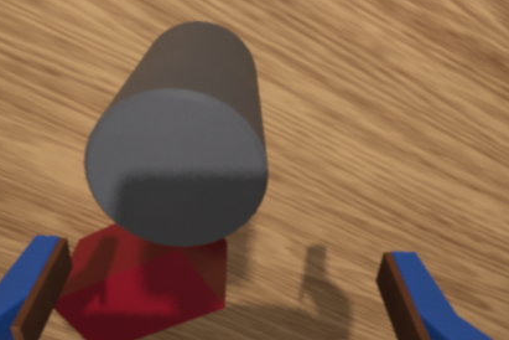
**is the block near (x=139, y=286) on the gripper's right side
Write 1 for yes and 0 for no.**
0

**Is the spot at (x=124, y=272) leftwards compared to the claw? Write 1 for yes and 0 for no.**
1

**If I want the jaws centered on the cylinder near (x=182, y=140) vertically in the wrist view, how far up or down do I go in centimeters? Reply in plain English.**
Looking through the wrist camera, the vertical separation between the gripper's forward line and the cylinder near (x=182, y=140) is 3.2 centimeters up.

